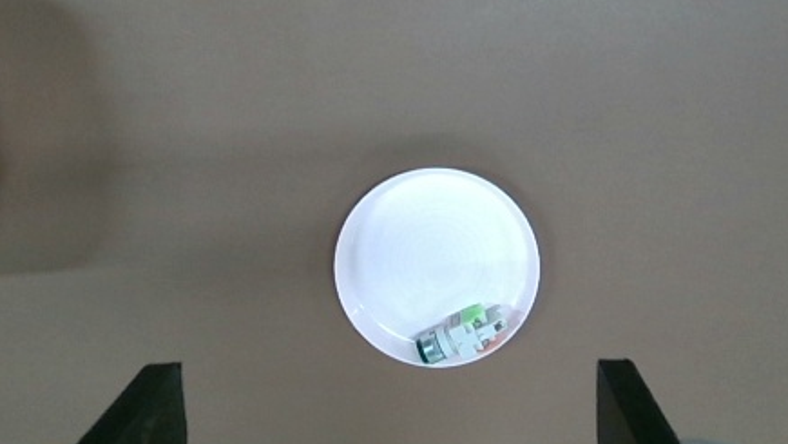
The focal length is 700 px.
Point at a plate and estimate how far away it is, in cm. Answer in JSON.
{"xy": [435, 243], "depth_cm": 63.8}
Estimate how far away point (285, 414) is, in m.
0.663
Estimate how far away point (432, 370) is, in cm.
65.5
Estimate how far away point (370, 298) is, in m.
0.643
